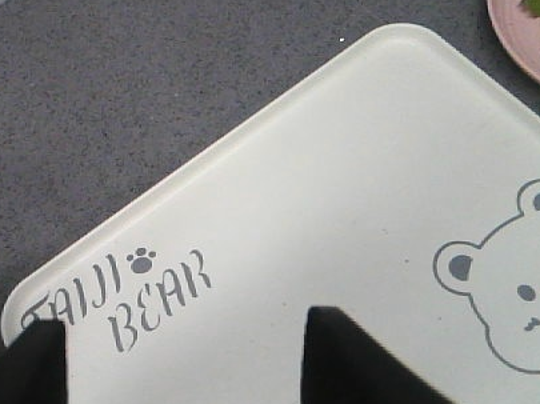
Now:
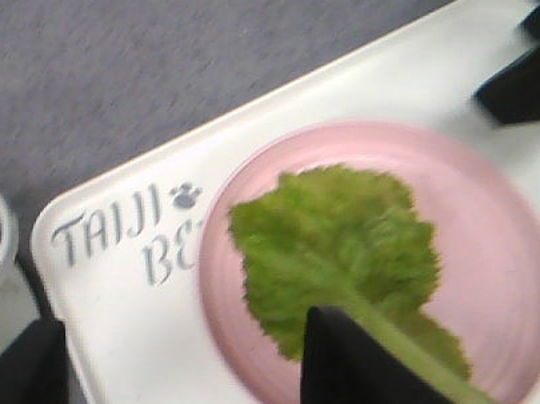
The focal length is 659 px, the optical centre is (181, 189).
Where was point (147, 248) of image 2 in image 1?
[112, 317]
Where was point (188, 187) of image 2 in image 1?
[143, 251]
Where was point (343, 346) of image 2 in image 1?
on the gripper
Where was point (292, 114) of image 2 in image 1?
[231, 166]
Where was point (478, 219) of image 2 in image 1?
[415, 240]
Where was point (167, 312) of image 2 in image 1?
[139, 376]
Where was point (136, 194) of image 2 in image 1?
[95, 266]
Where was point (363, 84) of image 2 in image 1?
[291, 129]
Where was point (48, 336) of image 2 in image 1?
on the gripper
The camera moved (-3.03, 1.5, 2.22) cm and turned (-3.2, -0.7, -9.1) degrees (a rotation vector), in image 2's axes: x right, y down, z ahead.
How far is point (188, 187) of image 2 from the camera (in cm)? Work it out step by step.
In image 1: (143, 251)
Lens distortion: small
With the camera's turn undone = (143, 251) rotated by (3.2, 0.7, 9.1) degrees = (145, 208)
Shift in x = 145 - 188 = -43 px
Pixels from centre = 145 - 181 = -36 px
Depth = (focal length · move right - pixels from centre · move ahead) / shift = (659 · (-3.03) - (-36) · 2.22) / (-43) = (-1996.77 - (-79.92)) / (-43) = -1916.85 / (-43) = 44.6 cm
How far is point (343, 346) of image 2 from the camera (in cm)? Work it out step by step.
In image 1: it moves with the camera, so can't triangulate
Depth ≈ 10.0 cm
